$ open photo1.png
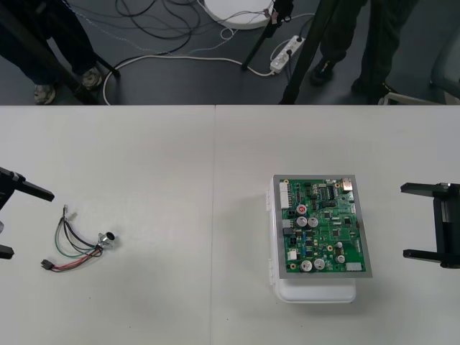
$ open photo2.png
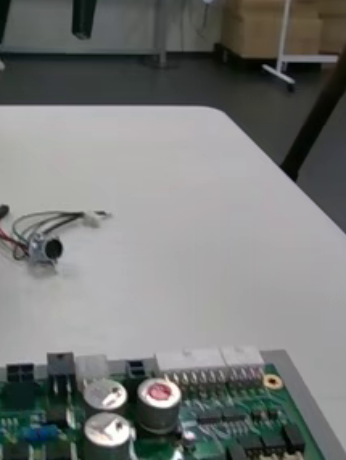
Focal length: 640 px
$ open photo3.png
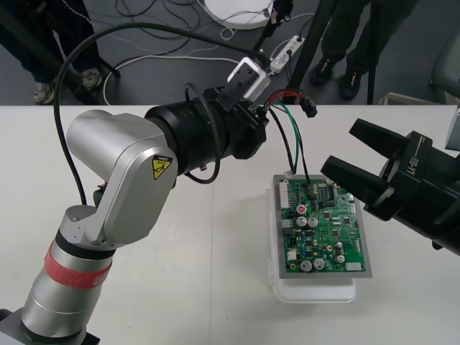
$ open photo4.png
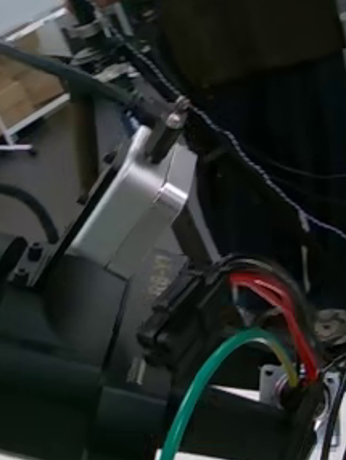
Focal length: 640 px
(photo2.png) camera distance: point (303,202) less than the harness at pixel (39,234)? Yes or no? No
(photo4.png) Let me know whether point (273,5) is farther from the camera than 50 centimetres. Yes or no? Yes
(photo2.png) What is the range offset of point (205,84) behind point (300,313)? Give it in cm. 404.8
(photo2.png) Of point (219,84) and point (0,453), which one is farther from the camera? point (219,84)
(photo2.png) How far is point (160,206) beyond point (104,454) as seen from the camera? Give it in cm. 60.8
